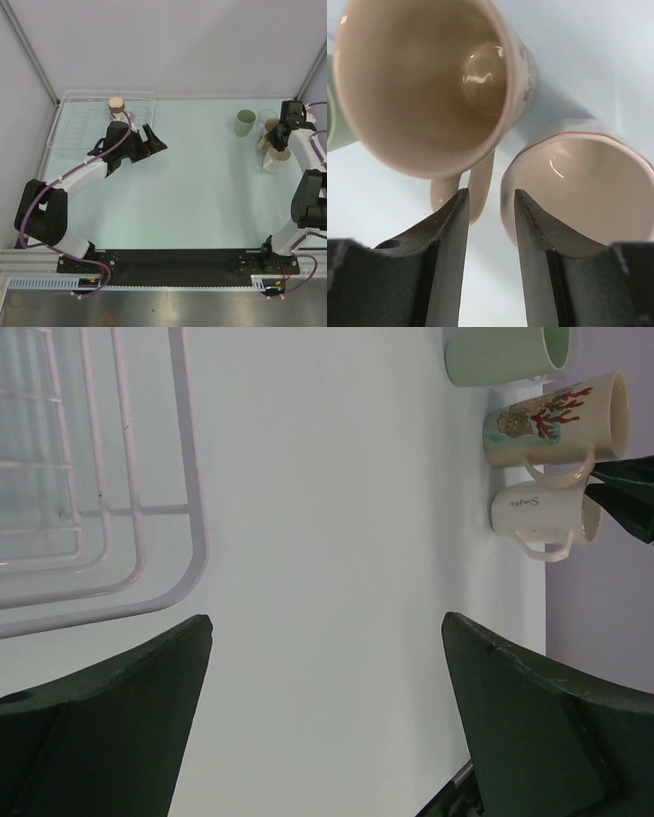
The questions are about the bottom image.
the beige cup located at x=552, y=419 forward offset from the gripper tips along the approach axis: 13.3 in.
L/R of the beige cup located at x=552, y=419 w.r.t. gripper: Right.
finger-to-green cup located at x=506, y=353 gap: 15.1 in.
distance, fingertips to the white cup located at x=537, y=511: 17.0 in.
